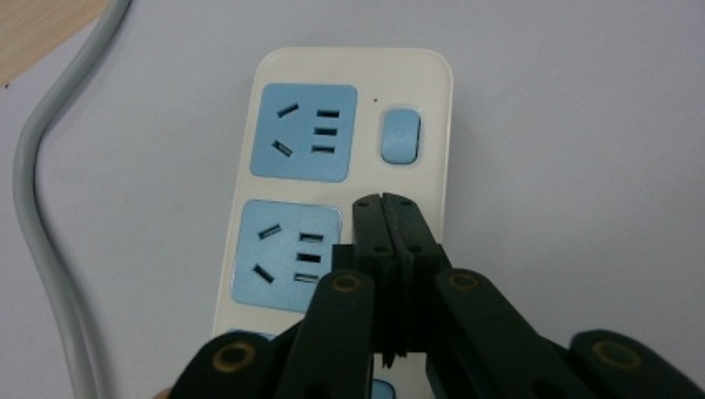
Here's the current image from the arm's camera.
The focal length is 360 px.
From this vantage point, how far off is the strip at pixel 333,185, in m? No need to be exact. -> I'd say 0.12 m.
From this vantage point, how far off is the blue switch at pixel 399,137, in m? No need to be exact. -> I'd say 0.11 m.
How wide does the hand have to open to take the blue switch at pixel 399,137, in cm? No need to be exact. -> Probably around 1 cm.
